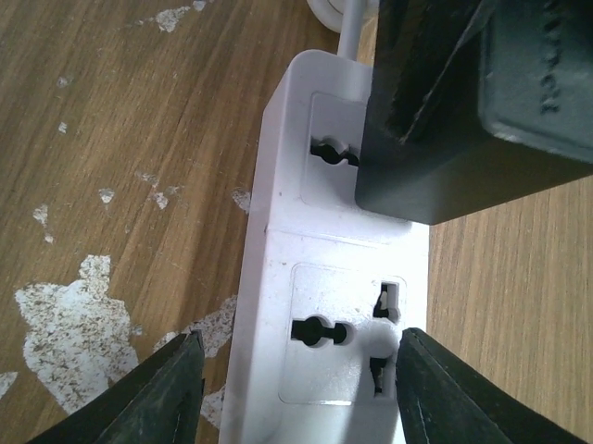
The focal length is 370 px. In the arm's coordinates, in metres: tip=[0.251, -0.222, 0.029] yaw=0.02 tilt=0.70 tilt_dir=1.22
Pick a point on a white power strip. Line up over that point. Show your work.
White power strip: pixel (321, 256)
Spot straight below the gripper: (297, 356)
Error right in the picture ≈ 0.004 m
Error up in the picture ≈ 0.025 m
Picture right, in the arm's axes = (cos(yaw), sin(yaw)) = (cos(0.02), sin(0.02)) = (1.000, 0.020)
Picture up, in the arm's axes = (-sin(yaw), cos(yaw)) = (-0.020, 1.000)
Move = error right × picture right + error up × picture up = 0.004 × (1.000, 0.020) + 0.025 × (-0.020, 1.000) = (0.004, 0.025) m
Goal = tip + move = (0.251, -0.222) + (0.004, 0.025) = (0.255, -0.197) m
Distance to move = √(0.004² + 0.025²) = 0.025 m
Lined up to begin with (within 0.02 m)? 0.025 ≥ 0.02, so no
